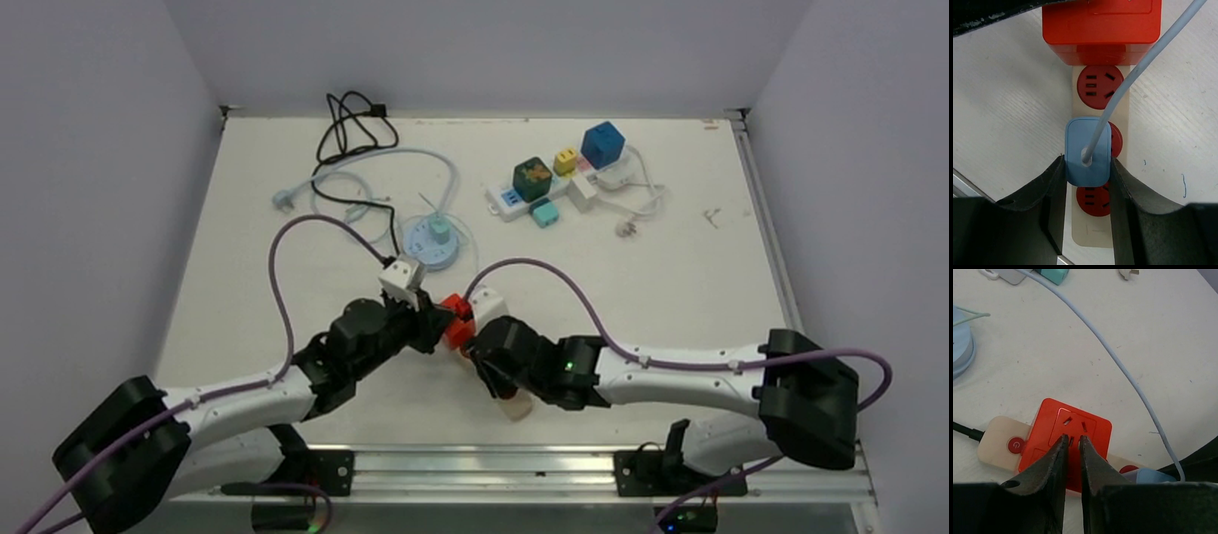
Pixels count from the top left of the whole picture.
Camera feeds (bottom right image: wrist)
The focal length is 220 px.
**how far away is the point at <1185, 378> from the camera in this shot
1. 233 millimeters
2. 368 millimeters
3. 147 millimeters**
2

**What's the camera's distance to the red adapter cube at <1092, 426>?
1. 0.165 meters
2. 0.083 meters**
1

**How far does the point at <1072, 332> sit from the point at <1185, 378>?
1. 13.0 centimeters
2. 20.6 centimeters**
2

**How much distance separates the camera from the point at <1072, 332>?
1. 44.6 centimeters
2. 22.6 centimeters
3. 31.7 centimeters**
3

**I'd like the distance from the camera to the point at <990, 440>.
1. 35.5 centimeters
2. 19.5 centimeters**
2

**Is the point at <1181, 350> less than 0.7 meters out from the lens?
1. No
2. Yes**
2

